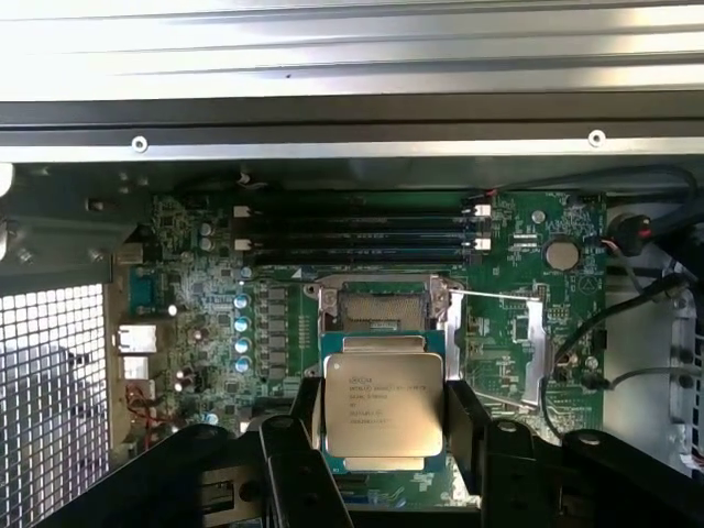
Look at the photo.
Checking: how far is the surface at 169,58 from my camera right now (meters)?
It's roughly 0.304 meters from the lens.
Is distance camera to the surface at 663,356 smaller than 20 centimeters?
No.
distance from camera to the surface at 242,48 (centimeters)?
30.4 centimeters or so.
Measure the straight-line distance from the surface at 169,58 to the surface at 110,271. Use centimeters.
Roughly 15.8 centimeters.
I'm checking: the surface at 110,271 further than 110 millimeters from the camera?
Yes.
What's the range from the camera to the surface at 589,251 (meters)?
Around 0.281 meters.
